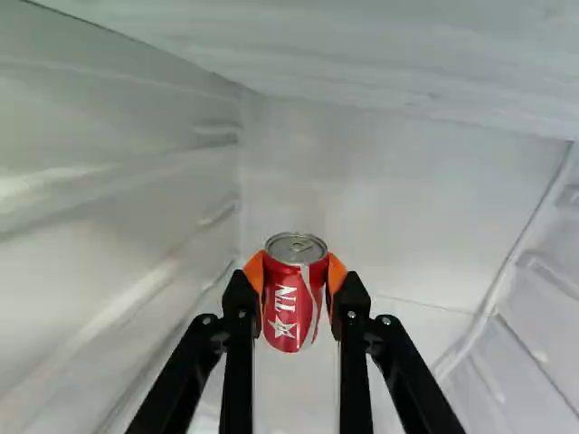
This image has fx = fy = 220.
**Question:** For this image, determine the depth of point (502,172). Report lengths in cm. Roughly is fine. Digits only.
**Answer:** 24

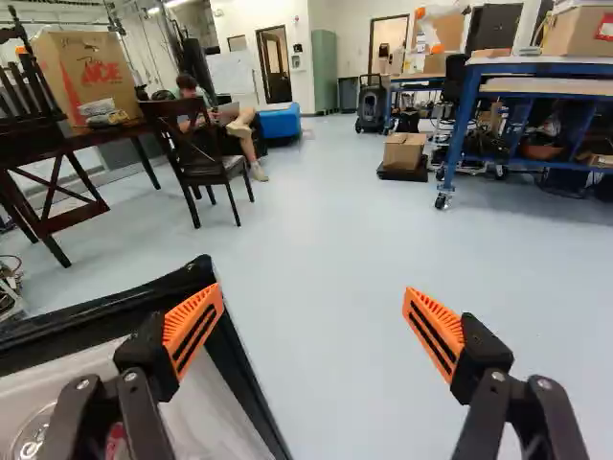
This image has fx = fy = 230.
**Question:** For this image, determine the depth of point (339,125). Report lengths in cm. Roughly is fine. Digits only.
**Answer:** 560

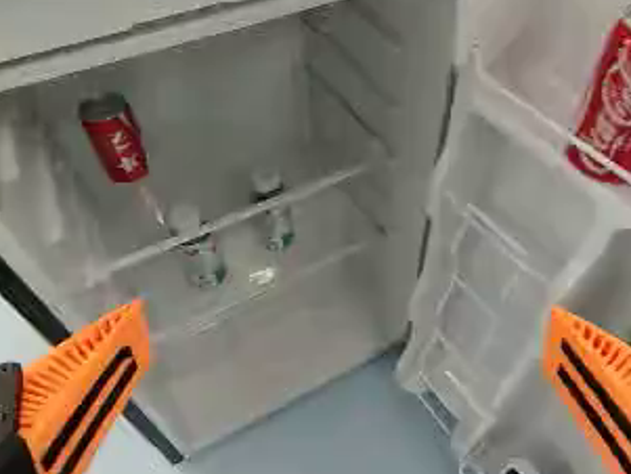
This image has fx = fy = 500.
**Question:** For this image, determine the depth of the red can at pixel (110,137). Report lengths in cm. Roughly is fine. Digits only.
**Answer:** 60

